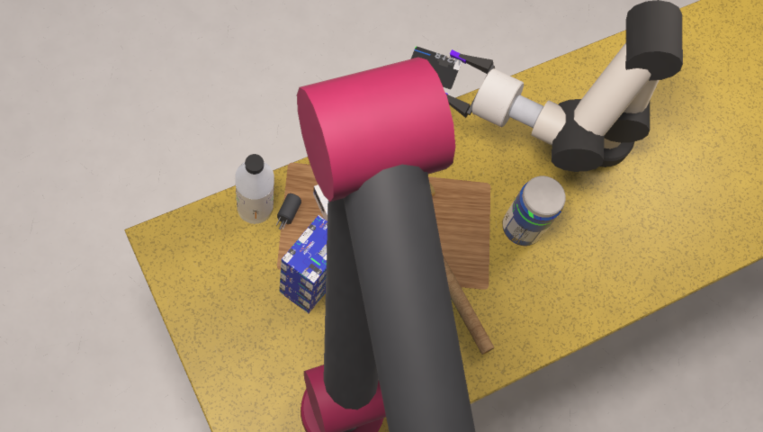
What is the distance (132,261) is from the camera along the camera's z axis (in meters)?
2.278

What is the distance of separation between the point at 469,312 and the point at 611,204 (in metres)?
0.360

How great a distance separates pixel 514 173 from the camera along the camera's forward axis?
1766 millimetres

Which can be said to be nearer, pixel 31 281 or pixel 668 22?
pixel 668 22

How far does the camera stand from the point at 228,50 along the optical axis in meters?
2.519

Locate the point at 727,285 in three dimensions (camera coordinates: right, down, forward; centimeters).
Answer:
(88.4, 17.8, 243.7)

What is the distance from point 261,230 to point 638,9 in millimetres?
725

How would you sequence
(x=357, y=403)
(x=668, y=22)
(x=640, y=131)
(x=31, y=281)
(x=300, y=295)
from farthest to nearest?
(x=31, y=281) → (x=640, y=131) → (x=300, y=295) → (x=668, y=22) → (x=357, y=403)

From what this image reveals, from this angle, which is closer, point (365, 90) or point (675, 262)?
point (365, 90)

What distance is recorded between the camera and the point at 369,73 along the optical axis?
0.826 metres

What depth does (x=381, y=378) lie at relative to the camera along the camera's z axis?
0.862 m

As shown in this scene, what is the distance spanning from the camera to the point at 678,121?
1.850 metres

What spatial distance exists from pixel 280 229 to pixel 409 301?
85.5 cm

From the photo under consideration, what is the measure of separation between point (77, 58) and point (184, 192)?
18.31 inches

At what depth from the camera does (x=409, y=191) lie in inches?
32.31

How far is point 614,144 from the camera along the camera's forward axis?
5.747 ft

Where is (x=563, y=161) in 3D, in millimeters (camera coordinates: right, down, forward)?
(303, -90, 1585)
